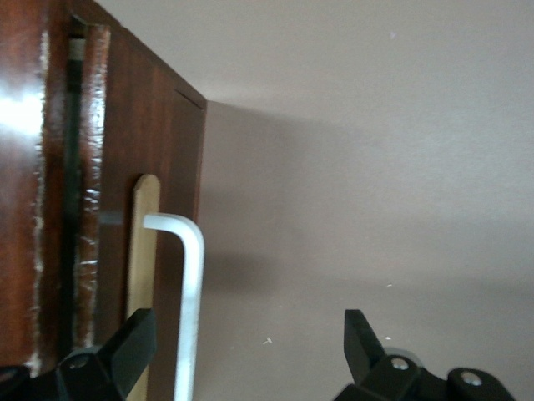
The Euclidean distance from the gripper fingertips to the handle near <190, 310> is 0.032 meters.
